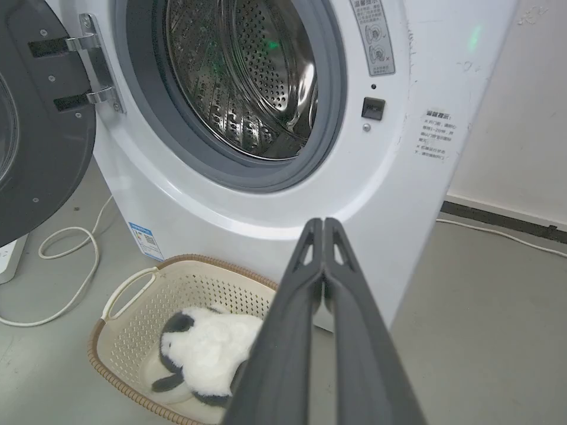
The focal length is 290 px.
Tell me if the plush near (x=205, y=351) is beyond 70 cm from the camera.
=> No.
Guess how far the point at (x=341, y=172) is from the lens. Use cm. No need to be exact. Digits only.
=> 36
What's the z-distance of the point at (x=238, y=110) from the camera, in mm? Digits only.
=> 652
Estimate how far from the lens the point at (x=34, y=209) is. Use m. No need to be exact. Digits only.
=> 0.49
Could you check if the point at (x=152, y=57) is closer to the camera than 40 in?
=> Yes.
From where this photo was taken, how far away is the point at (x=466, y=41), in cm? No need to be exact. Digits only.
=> 21
